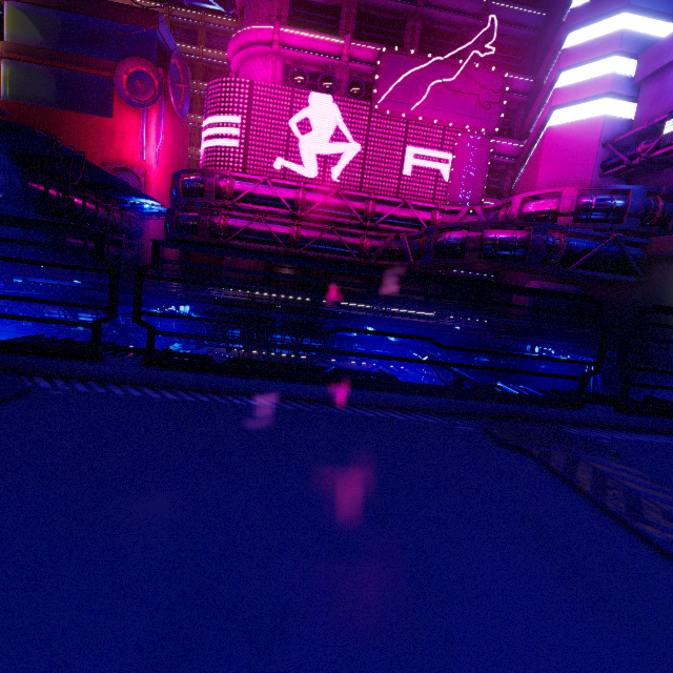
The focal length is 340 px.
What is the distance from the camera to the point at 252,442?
7.70ft

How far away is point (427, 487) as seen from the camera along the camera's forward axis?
2.05m

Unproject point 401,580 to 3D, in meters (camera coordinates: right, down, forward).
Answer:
(0.26, 0.97, 1.34)

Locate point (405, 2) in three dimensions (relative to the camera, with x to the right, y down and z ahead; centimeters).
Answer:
(508, -2460, 2480)

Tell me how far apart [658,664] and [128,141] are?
4164cm

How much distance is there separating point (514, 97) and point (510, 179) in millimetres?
5987

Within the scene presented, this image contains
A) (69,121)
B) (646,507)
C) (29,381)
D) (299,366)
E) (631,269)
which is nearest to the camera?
(646,507)

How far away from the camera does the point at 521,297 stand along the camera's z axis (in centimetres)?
2123

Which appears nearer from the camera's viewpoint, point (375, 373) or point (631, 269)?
point (375, 373)

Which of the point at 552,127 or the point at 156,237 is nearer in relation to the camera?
the point at 552,127

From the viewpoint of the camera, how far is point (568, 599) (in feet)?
4.42

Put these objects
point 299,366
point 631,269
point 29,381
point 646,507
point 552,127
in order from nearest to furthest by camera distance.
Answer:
1. point 646,507
2. point 29,381
3. point 299,366
4. point 631,269
5. point 552,127

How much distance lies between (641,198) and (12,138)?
30.4 m

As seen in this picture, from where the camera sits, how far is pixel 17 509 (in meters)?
1.46

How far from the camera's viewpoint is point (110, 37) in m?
30.7

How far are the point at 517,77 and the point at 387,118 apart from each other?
1104 centimetres

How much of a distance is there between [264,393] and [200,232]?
2302 centimetres

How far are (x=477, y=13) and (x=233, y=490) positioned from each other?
1425 inches

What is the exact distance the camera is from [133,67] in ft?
97.7

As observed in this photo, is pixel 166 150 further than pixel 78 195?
Yes

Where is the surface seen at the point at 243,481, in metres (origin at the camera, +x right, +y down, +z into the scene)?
(-0.52, 0.81, 1.88)

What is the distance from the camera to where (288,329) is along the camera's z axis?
11.4 feet

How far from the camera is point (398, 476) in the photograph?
2129 mm
